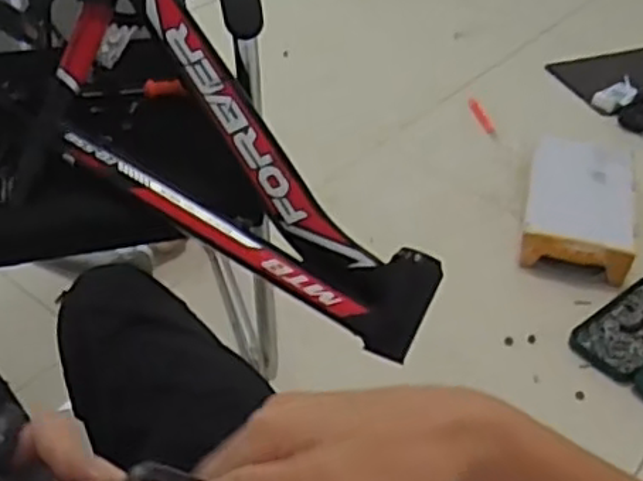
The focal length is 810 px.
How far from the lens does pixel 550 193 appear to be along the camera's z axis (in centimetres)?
159.5

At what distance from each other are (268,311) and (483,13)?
142.1cm

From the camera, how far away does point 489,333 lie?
1396 millimetres

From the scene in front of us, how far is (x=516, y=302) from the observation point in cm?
139.1

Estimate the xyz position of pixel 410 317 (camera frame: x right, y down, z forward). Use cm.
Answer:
(9.5, 8.3, 87.2)

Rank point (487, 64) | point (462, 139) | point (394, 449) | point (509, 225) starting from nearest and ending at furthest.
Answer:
point (394, 449), point (509, 225), point (462, 139), point (487, 64)

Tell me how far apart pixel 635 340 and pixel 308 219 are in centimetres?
76.3

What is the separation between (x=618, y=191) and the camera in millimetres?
1545

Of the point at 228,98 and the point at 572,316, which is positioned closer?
the point at 228,98

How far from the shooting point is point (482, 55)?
6.823 feet

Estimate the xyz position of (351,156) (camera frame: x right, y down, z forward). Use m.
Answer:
(0.063, -0.174, 1.688)

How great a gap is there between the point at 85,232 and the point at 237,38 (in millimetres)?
278

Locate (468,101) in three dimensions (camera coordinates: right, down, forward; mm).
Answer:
(349, -332, 1958)

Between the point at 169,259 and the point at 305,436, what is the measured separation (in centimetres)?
115.6

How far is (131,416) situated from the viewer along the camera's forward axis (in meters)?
0.58

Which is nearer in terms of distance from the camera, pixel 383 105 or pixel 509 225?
pixel 509 225

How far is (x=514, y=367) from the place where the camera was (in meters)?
1.37

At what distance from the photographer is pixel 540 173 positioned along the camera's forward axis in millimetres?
1613

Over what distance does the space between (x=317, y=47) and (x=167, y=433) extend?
165.8cm

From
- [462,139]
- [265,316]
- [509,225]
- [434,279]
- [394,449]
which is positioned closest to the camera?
[394,449]

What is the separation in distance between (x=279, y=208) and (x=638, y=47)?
150.6 centimetres

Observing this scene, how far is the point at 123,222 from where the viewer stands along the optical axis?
92.3 cm

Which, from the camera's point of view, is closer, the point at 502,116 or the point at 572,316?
the point at 572,316
